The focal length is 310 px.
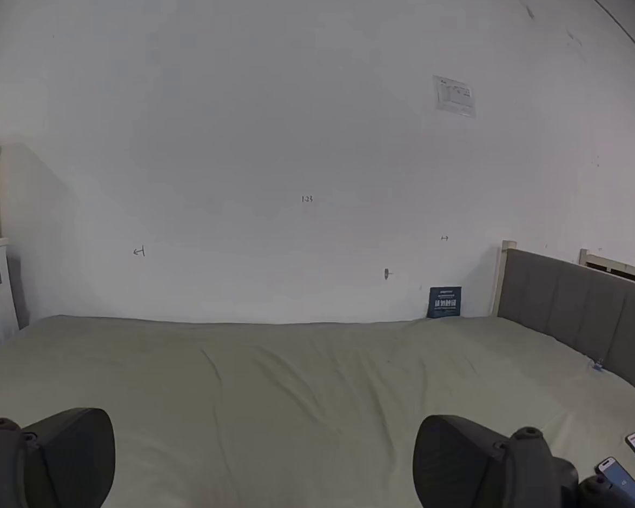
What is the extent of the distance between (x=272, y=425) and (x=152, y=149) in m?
1.004

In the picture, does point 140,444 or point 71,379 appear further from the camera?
point 71,379

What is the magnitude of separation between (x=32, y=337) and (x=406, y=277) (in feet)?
4.746

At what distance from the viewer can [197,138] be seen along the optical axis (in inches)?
39.93

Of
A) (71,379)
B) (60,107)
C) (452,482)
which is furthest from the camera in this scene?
(60,107)

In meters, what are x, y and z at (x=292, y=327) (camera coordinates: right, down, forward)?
(-0.085, 0.263, 1.075)

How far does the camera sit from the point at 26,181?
86.6cm

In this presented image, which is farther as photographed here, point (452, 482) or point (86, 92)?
point (86, 92)

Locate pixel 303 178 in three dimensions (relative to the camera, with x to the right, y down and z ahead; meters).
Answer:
(-0.048, -0.280, 1.114)

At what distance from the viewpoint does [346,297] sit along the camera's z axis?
1.212 m

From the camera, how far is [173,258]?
105.3 centimetres

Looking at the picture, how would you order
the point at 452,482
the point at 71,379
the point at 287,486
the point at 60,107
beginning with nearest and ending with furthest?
the point at 452,482
the point at 287,486
the point at 71,379
the point at 60,107

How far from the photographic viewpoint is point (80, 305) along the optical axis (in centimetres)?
99.0

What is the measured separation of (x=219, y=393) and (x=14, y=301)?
1189 mm

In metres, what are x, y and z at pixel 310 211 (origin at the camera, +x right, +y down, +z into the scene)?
(-0.025, -0.159, 1.136)

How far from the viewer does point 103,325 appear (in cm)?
89.6

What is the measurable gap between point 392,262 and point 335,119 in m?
0.602

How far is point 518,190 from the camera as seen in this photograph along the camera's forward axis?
4.357ft

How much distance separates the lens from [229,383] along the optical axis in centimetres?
66.1

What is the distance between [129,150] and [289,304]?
85.9 cm

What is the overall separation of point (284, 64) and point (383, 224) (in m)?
0.731

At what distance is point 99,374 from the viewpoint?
59.4 cm
